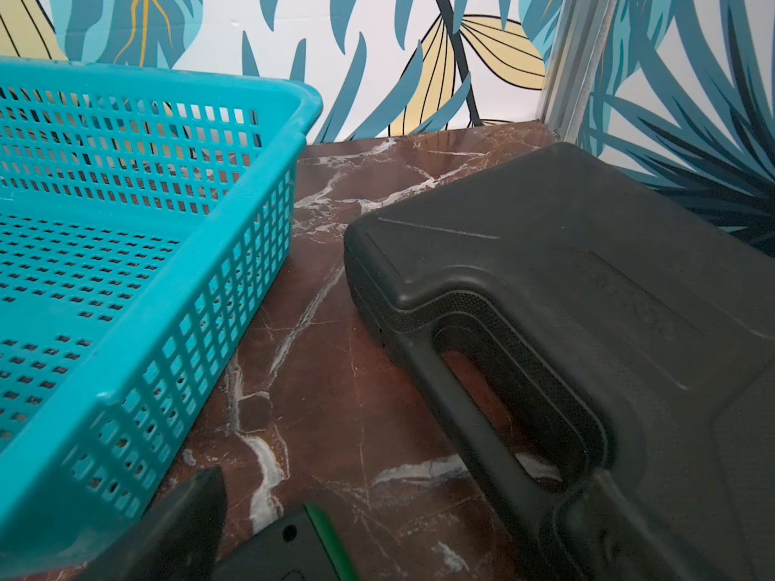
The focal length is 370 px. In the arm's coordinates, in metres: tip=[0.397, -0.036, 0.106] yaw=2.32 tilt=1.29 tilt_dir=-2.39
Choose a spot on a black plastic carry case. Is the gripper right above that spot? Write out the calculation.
Black plastic carry case: pixel (678, 351)
Going straight down, the gripper lands at: (399, 574)
Error right in the picture ≈ 0.115 m
Error up in the picture ≈ 0.059 m
Picture right, in the arm's axes = (cos(yaw), sin(yaw)) = (cos(2.32), sin(2.32)) = (-0.681, 0.732)
Picture up, in the arm's axes = (-sin(yaw), cos(yaw)) = (-0.732, -0.681)
Move = error right × picture right + error up × picture up = 0.115 × (-0.681, 0.732) + 0.059 × (-0.732, -0.681) = (-0.122, 0.044) m
New position = tip + move = (0.397, -0.036) + (-0.122, 0.044) = (0.275, 0.008) m
Distance to move = √((-0.122)² + 0.044²) = 0.130 m
Lined up (within 0.02 m)? 0.130 ≥ 0.02, so no
